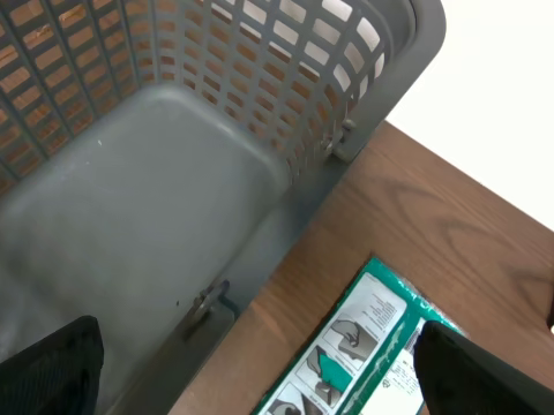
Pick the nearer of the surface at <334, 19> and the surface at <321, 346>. surface at <334, 19>
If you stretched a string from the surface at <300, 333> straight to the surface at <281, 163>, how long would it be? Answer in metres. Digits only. 0.208
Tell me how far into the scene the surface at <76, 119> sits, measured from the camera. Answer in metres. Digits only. 0.415
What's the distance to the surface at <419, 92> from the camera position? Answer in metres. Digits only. 0.511
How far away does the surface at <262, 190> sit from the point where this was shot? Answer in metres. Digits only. 0.472
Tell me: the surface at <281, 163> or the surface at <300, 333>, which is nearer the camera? surface at <300, 333>
